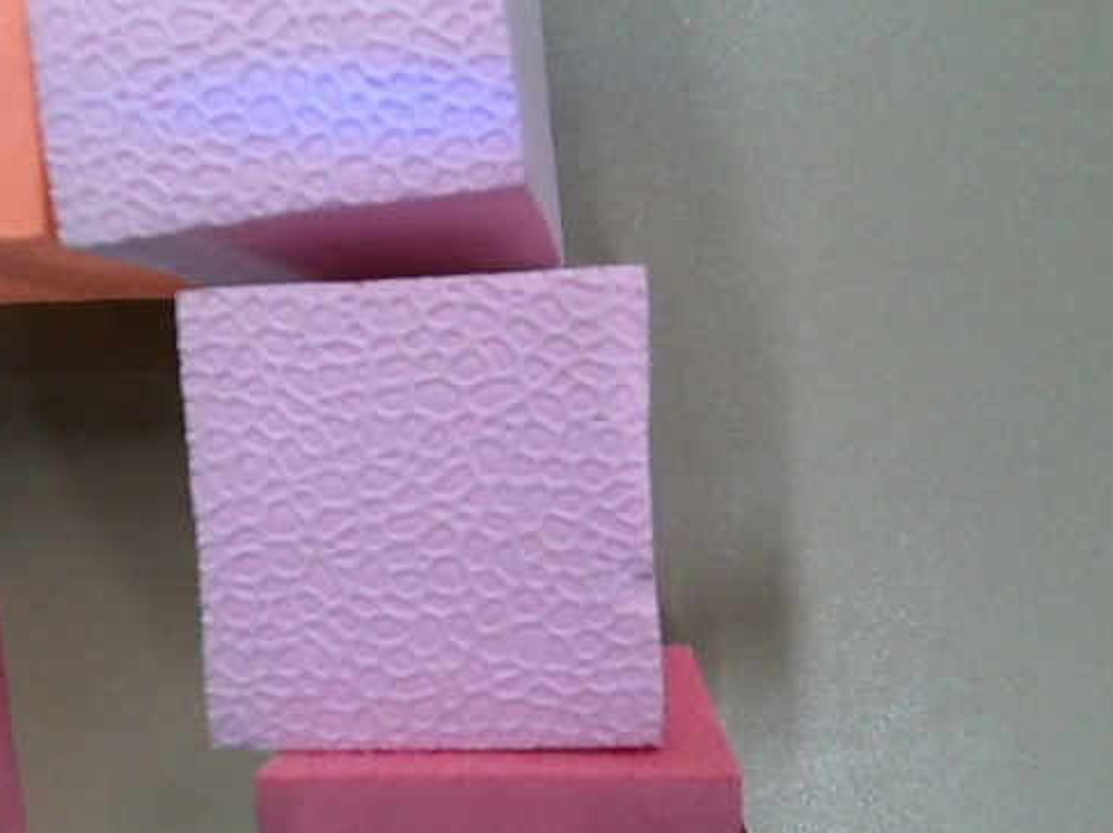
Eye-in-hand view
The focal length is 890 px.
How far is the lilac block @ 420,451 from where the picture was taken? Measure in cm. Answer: roughly 10.7 centimeters
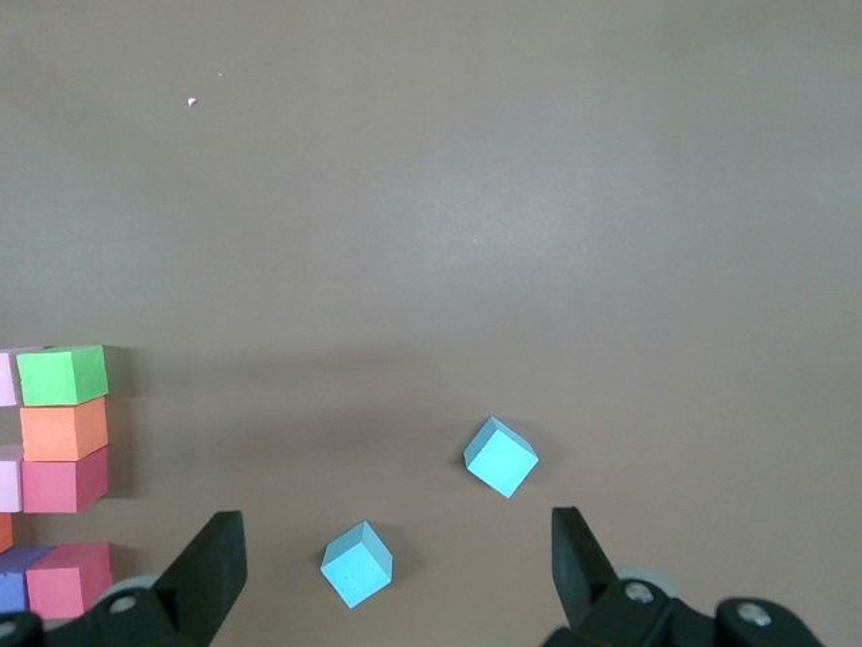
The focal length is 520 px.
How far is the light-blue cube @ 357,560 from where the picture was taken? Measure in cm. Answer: roughly 60.1 centimeters
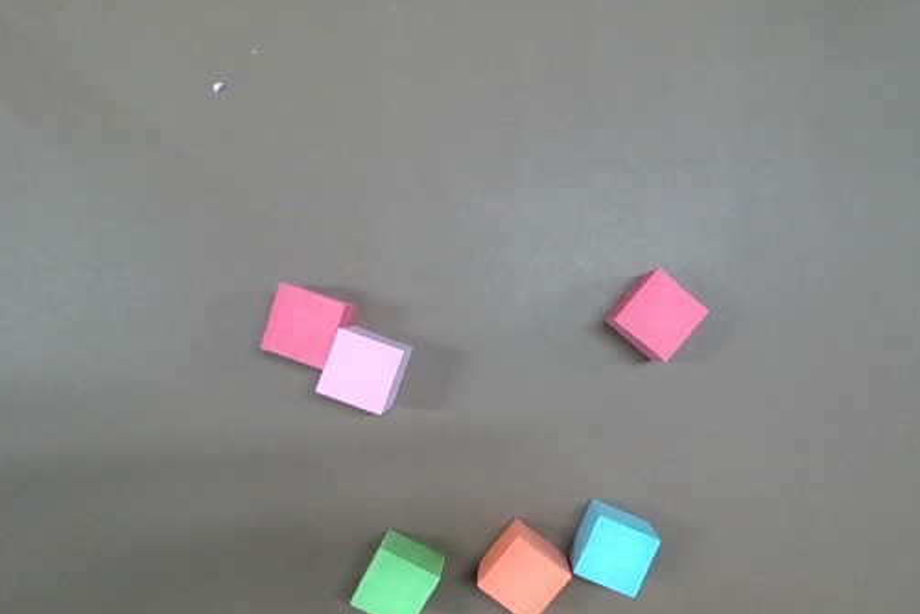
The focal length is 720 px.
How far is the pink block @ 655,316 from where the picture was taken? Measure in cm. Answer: roughly 61.1 centimeters
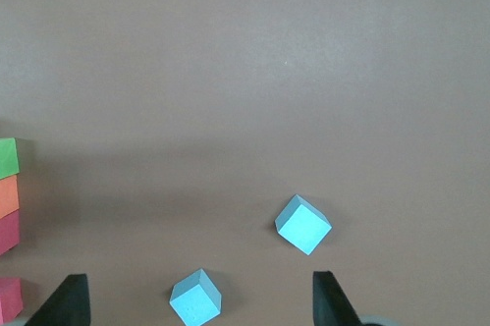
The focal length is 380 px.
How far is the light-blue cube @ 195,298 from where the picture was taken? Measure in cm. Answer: roughly 60.1 centimeters
